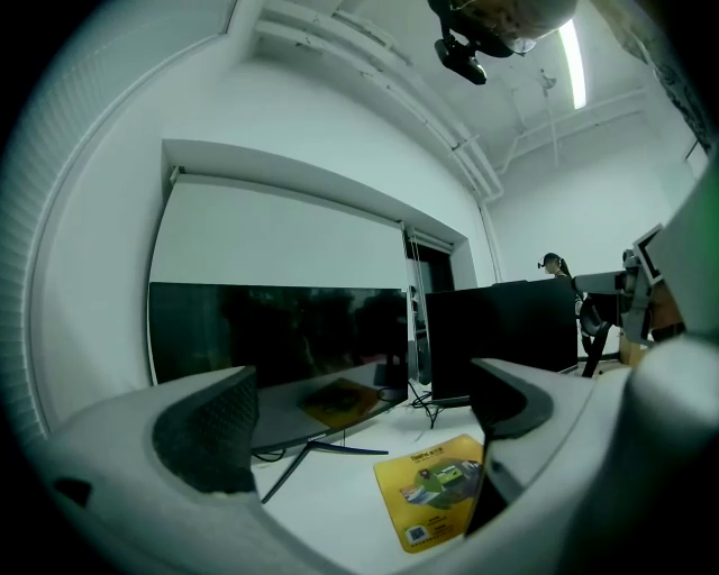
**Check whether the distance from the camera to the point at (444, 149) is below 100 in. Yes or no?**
Yes.

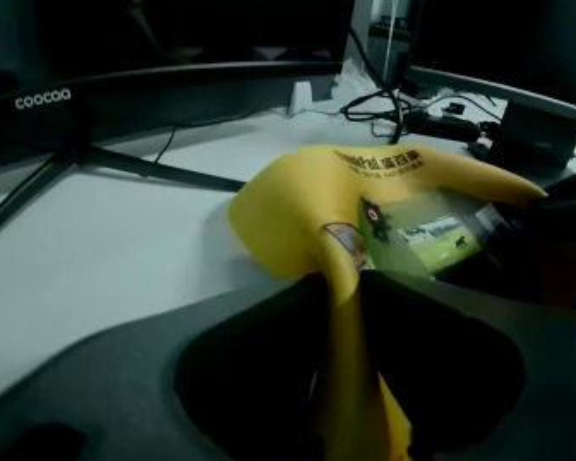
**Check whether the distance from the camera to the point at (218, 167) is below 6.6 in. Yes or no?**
No.

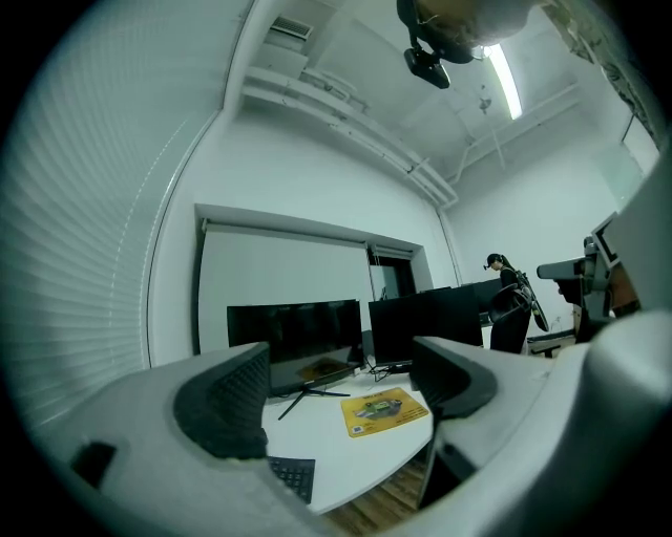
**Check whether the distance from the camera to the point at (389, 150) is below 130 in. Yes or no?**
Yes.

